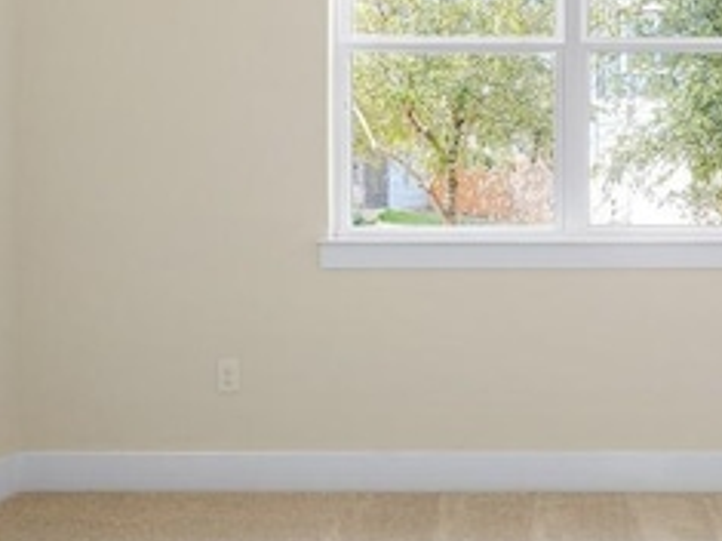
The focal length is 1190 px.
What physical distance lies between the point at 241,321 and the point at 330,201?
509 millimetres

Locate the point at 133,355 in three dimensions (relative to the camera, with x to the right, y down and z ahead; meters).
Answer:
(-0.75, 0.28, 4.32)

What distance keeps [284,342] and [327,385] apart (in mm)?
208

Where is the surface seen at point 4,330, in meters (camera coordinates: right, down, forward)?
(-1.17, 0.19, 4.32)

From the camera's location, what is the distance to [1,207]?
14.0 ft

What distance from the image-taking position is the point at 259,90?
4.18 m

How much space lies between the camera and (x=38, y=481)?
439cm

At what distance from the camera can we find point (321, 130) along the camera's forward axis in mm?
4162

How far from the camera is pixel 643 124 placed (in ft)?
13.3

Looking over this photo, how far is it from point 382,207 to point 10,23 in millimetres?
1391

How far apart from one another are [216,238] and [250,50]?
0.65m

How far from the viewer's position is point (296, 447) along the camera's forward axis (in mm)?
4247

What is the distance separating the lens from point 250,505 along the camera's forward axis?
13.4 feet

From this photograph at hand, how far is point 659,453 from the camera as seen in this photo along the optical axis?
4.01 metres

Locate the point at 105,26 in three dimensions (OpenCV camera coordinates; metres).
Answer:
(-0.85, -0.84, 4.25)

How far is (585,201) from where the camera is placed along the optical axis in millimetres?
4107

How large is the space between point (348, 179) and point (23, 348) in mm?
1241

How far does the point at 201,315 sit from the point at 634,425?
1.53 meters
